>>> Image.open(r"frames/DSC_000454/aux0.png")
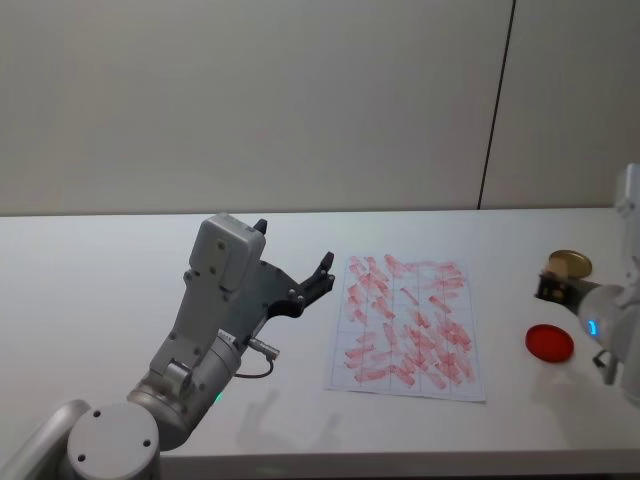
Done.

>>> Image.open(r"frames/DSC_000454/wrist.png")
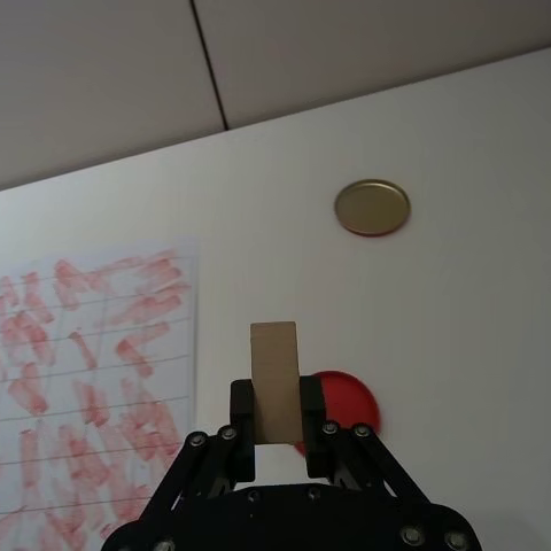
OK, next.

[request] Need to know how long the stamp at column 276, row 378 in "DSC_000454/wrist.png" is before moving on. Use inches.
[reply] 1.7 inches
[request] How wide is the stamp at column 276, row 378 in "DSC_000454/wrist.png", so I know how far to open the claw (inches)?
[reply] 0.7 inches
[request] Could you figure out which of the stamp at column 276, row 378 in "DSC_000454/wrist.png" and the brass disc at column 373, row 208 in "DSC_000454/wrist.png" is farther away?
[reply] the brass disc
